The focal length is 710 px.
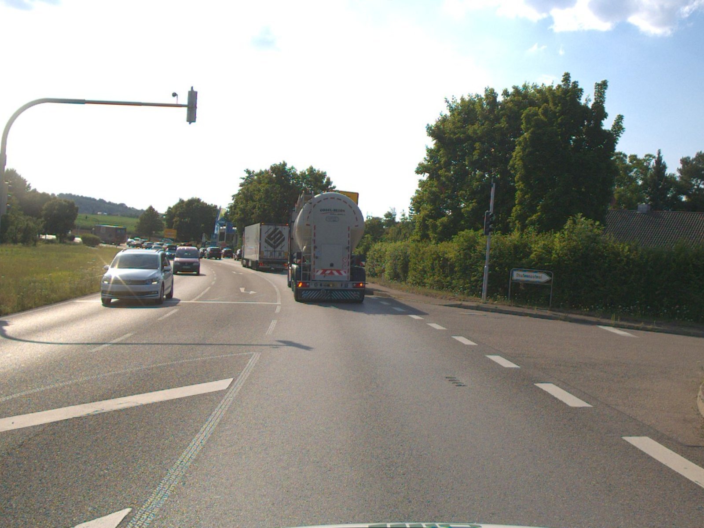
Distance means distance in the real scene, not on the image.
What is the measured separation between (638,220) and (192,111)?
2043 inches

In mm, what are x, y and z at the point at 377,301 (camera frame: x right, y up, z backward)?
(972, -1331, -26489)

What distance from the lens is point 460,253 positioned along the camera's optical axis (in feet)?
99.7

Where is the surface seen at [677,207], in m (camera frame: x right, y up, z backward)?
(32.23, 5.35, -68.86)

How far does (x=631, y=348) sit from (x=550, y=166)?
1683 cm

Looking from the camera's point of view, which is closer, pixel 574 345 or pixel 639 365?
pixel 639 365

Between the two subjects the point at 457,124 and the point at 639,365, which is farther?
the point at 457,124

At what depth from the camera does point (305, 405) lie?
7533 millimetres

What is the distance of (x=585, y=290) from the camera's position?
25.7 meters

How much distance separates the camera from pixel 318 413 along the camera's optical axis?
285 inches

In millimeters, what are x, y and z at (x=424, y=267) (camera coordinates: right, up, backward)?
(3476, -161, -33714)

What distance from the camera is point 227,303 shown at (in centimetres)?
2336

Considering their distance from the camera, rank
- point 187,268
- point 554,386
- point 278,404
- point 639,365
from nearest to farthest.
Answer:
point 278,404, point 554,386, point 639,365, point 187,268

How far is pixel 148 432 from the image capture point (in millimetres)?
6363

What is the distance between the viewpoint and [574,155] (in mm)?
29904

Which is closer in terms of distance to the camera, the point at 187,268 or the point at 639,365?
the point at 639,365

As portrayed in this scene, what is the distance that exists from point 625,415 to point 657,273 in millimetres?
19422

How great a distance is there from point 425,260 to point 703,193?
44.8m

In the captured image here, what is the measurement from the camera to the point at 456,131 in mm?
38740

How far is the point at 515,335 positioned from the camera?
1575 centimetres

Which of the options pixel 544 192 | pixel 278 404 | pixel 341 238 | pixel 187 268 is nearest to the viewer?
pixel 278 404

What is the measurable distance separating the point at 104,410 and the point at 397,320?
1180 cm

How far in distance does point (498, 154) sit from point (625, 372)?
26.7 metres
